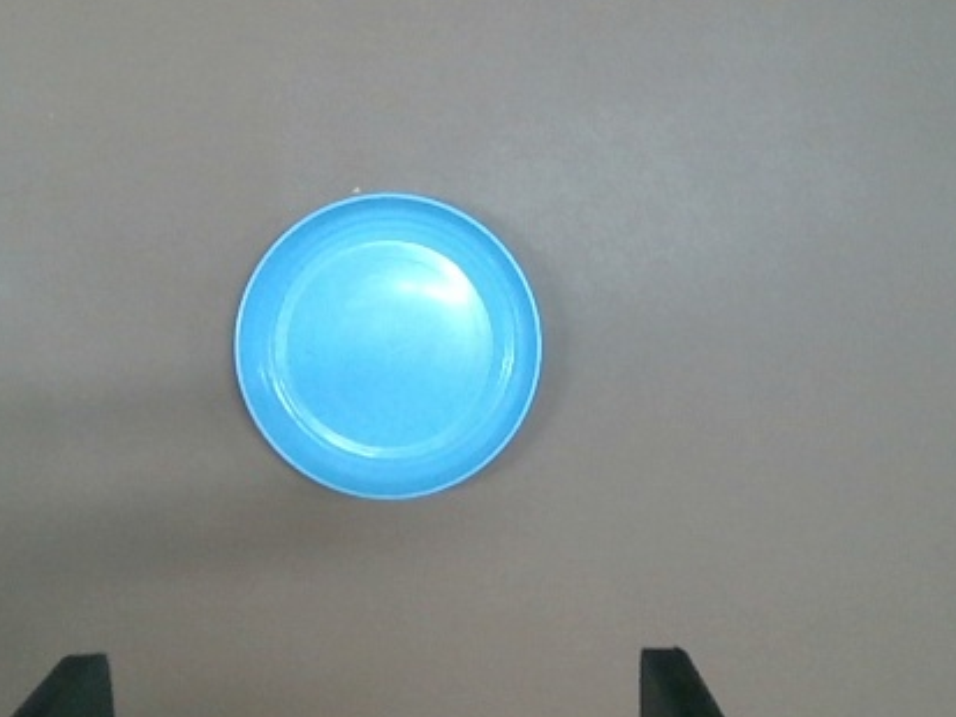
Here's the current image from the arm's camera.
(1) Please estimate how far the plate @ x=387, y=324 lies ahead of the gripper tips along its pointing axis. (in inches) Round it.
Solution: Approx. 17 inches.
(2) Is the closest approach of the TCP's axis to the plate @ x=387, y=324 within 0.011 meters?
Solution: No
